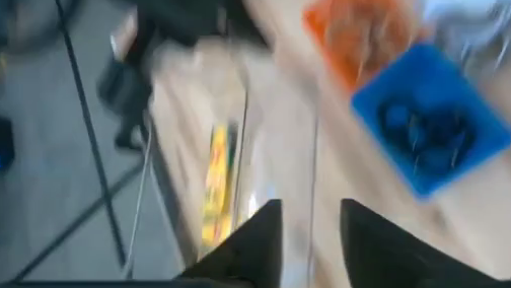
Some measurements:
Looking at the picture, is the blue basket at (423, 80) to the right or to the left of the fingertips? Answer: right
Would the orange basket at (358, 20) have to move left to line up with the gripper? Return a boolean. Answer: true
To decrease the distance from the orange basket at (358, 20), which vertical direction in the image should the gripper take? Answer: up
